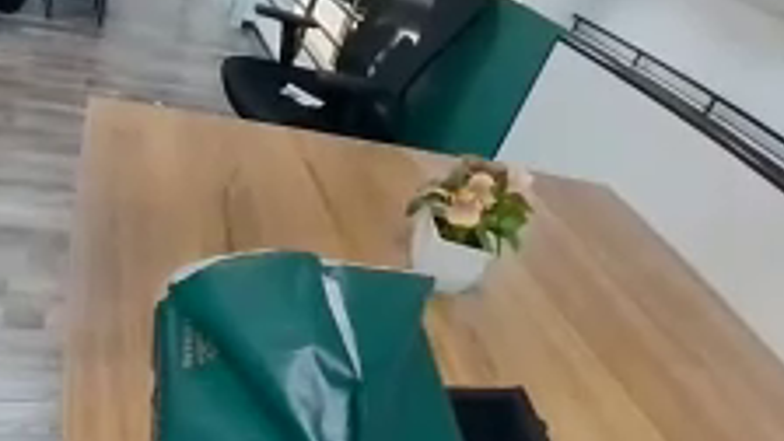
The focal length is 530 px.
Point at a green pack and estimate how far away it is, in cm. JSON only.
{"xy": [260, 369], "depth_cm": 12.7}
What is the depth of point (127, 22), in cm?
300.7
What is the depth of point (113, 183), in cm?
49.4
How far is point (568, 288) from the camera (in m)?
0.671
